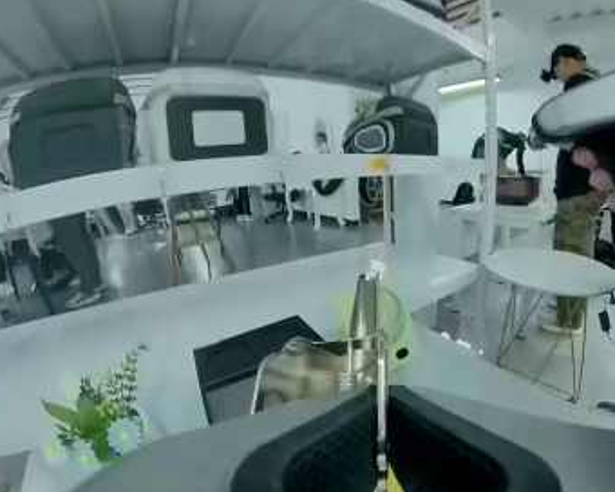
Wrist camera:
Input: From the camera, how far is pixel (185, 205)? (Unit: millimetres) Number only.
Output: 2491
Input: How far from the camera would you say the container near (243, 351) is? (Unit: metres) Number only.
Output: 0.450
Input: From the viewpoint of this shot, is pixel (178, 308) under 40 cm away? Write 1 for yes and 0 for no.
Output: 0
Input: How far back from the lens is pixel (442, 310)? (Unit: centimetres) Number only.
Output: 179.5
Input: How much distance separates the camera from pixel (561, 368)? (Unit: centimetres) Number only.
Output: 95.6
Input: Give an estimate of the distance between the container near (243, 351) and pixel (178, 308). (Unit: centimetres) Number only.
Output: 51.2
